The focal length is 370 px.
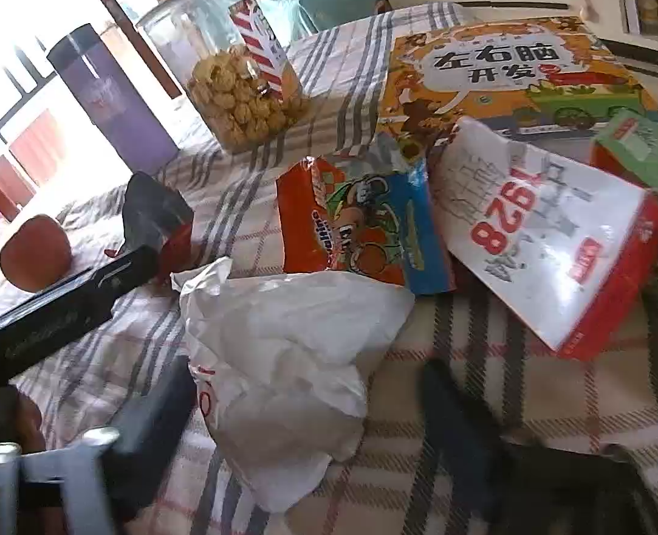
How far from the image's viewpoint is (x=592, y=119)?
0.132m

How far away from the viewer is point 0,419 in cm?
8.9

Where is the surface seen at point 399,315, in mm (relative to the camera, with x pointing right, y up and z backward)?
(24, -16, -123)

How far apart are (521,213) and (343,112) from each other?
206 mm

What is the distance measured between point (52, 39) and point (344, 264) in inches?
154.32

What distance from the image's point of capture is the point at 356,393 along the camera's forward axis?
10.0 cm

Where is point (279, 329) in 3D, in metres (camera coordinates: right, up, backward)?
(-0.012, -0.015, -0.089)

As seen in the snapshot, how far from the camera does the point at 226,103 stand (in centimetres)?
27.6

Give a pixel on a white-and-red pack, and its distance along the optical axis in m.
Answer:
(547, 235), 0.088 m

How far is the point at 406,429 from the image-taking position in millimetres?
110

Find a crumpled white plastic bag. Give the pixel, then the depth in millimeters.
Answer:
(292, 369), 91 millimeters

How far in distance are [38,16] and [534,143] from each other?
12.935 ft

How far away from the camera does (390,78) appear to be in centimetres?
21.6

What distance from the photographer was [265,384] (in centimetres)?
8.9

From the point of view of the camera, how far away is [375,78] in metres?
0.292

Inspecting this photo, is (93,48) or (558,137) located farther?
(93,48)

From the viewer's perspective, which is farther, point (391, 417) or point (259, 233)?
point (259, 233)

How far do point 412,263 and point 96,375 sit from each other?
191 mm
